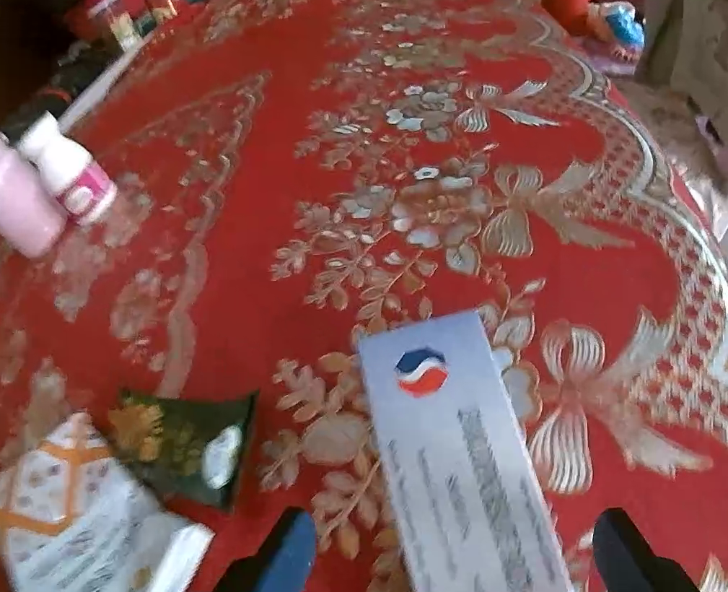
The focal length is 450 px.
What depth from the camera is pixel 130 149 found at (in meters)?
0.415

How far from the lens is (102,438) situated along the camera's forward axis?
203 mm

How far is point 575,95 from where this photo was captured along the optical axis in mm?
258

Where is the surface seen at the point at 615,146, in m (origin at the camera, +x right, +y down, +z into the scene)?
(0.137, -0.095, 0.219)

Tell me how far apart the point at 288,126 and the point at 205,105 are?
15.7cm

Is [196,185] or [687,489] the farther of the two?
[196,185]

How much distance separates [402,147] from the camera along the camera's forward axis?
0.845ft

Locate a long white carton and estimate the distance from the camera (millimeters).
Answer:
[472, 486], 132 millimeters

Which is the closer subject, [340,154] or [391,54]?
[340,154]

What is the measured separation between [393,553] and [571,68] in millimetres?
336

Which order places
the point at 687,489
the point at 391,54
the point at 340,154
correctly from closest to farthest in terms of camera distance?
the point at 687,489 < the point at 340,154 < the point at 391,54

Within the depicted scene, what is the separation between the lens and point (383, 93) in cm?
30.7

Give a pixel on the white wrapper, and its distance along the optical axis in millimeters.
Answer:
(76,523), 156 millimeters

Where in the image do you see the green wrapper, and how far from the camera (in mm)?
(191, 442), 160 mm

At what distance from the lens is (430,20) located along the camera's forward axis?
1.289ft

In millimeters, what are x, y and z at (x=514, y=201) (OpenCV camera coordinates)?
(71, -49, 209)

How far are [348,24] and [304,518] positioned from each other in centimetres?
49.8

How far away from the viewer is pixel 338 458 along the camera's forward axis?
0.158m

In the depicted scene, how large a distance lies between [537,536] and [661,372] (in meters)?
0.080

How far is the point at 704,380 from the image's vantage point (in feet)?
0.434
